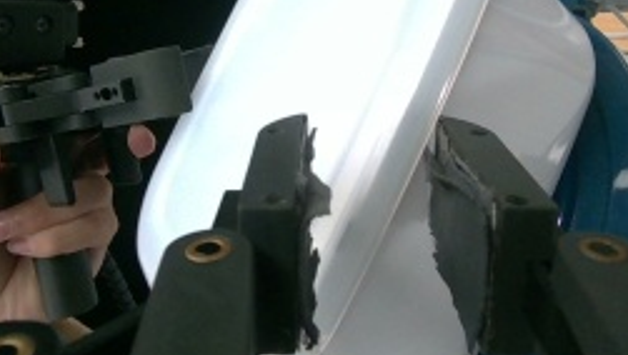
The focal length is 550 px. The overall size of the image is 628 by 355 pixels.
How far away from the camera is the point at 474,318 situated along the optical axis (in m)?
0.081

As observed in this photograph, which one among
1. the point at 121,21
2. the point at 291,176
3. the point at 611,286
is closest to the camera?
the point at 611,286

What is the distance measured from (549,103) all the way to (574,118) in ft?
0.037

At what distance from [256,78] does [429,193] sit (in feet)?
0.272

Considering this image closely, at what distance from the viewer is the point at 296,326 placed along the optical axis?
3.16 inches

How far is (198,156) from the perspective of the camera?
193mm

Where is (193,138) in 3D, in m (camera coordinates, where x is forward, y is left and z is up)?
(0.201, 0.044, 0.015)

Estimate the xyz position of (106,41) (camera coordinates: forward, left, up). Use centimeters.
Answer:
(109.0, 42.0, 27.7)

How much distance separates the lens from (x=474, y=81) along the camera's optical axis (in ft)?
0.414

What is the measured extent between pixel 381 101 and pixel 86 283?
209mm

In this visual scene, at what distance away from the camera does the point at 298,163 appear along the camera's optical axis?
8.8 centimetres

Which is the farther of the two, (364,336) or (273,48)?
(273,48)

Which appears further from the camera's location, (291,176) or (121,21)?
(121,21)

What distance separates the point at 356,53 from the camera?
5.48 inches

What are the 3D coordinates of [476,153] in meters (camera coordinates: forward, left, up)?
(0.087, -0.026, 0.004)

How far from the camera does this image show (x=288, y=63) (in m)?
0.165

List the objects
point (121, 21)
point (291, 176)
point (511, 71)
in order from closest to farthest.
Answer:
point (291, 176)
point (511, 71)
point (121, 21)

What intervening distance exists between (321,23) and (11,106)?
12.1 cm

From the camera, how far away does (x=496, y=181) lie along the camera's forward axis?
79 mm

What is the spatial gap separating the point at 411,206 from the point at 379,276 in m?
0.022

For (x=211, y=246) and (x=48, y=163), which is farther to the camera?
(x=48, y=163)

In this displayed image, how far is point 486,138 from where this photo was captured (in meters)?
0.093

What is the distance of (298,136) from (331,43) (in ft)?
0.205
